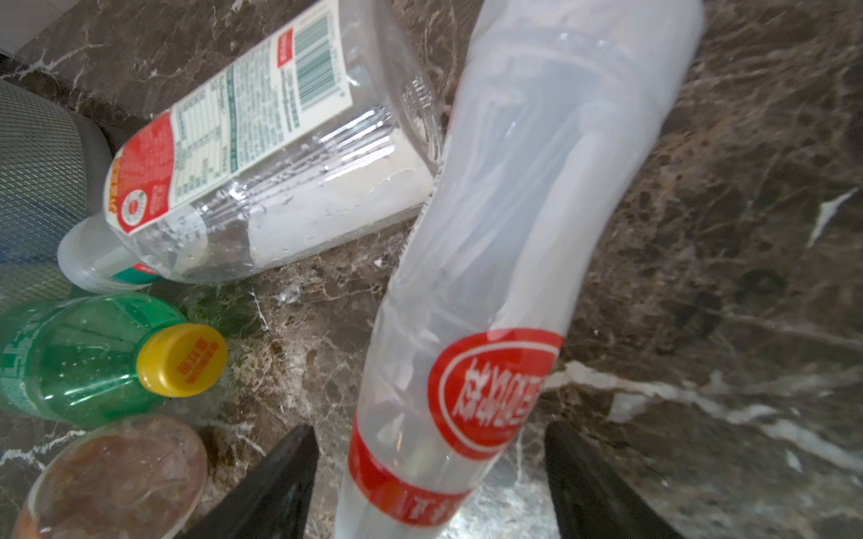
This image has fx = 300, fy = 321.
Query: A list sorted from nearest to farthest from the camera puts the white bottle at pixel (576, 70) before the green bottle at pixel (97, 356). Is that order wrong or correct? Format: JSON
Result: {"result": "correct"}
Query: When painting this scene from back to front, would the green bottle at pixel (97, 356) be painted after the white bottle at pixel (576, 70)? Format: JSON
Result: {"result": "no"}
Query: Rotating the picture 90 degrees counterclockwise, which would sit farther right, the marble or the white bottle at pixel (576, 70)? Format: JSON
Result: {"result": "the marble"}
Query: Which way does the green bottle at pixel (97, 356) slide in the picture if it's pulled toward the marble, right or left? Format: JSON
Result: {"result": "right"}
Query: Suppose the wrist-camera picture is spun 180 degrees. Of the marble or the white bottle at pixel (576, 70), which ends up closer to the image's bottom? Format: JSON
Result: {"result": "the white bottle"}
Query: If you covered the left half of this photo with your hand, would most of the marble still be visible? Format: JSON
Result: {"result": "yes"}
